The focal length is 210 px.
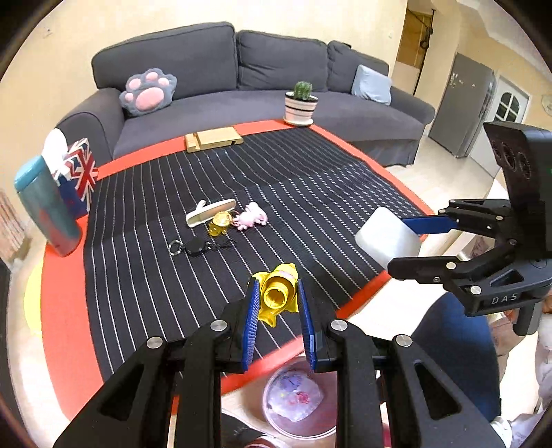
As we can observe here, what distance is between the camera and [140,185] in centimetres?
32.5

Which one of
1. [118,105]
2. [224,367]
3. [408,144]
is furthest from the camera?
[408,144]

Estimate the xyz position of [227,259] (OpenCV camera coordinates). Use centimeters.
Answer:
(-6.1, 3.2, 25.1)

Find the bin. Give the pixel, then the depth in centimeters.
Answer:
(296,399), 46.7 centimeters

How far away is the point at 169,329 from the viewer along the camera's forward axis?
18.5cm

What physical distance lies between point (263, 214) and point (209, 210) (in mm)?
73

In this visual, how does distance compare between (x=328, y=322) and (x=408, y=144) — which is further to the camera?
(x=408, y=144)

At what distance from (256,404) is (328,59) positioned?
6.064 feet

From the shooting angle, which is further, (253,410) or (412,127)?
(412,127)

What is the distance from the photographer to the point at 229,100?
0.819m

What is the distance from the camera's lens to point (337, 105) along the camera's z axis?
0.941 meters

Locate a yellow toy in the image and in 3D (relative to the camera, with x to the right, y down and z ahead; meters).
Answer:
(277, 293), at (0.000, 0.036, 0.123)

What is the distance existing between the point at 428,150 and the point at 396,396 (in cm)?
295.2

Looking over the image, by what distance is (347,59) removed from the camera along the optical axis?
42.27 inches

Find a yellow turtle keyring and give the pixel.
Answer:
(220, 224)

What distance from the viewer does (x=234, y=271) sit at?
24.1 cm

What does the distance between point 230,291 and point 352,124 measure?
1041mm

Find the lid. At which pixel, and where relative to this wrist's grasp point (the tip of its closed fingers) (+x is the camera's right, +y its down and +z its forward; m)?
[386,237], offset (0.085, -0.031, 0.021)

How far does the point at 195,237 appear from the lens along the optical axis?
0.255 m

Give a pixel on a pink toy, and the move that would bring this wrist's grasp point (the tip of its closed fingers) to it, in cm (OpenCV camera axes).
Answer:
[253,216], offset (-3.3, -5.7, 15.5)

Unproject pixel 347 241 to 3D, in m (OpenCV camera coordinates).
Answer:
(0.098, 0.011, 0.290)

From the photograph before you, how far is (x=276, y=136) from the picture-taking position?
19.46 inches

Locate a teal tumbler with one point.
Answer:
(45, 206)
